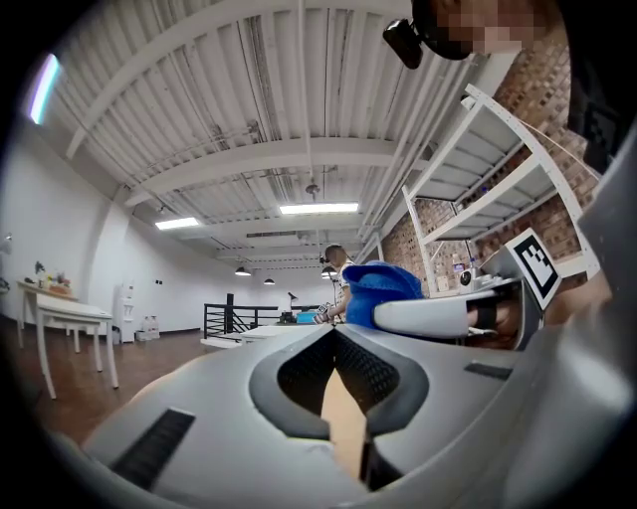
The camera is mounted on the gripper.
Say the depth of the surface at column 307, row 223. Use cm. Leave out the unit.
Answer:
311.2
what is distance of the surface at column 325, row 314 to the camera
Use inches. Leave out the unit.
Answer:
51.0
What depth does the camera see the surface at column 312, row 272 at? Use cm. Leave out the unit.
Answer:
441.3
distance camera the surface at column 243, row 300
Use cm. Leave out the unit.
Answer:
410.8
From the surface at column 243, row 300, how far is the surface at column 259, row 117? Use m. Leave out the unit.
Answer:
4.509
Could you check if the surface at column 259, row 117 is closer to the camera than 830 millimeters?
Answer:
no
